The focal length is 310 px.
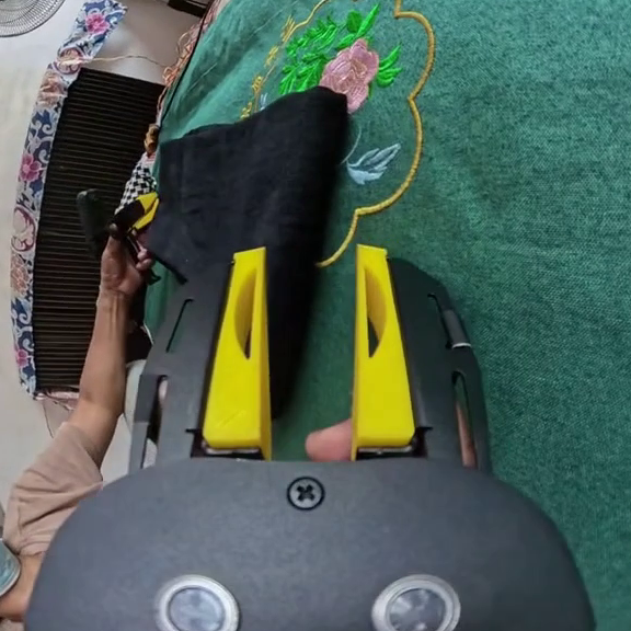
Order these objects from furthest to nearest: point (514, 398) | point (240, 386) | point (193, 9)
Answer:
point (193, 9) → point (514, 398) → point (240, 386)

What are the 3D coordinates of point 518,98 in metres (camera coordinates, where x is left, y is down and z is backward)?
(-0.080, -0.080, -0.084)

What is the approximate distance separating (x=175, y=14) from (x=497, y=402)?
1598 mm

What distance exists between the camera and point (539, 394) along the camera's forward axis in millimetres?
93

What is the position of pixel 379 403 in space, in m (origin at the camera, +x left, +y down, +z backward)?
(-0.015, 0.021, -0.072)

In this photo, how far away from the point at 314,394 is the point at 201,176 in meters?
0.24

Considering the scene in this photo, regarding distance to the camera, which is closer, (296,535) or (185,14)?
(296,535)

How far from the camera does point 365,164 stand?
0.518 feet

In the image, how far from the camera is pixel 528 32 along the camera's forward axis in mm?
71

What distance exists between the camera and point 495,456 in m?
0.11

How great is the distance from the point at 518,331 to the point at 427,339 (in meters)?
0.05

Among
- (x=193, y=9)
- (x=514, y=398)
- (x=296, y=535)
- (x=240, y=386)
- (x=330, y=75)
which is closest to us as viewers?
(x=296, y=535)

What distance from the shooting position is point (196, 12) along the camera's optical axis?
687mm

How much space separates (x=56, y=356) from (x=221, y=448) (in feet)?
4.28

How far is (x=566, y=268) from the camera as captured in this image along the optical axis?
3.27 inches

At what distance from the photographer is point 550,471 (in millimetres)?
88

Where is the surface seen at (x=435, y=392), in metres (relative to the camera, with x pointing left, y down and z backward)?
(-0.029, 0.020, -0.073)

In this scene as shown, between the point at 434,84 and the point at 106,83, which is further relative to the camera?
the point at 106,83

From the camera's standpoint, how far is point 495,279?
0.347 feet

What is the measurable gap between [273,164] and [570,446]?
215mm

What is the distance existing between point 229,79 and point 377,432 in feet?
1.62

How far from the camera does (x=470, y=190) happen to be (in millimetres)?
110

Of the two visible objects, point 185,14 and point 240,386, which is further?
point 185,14
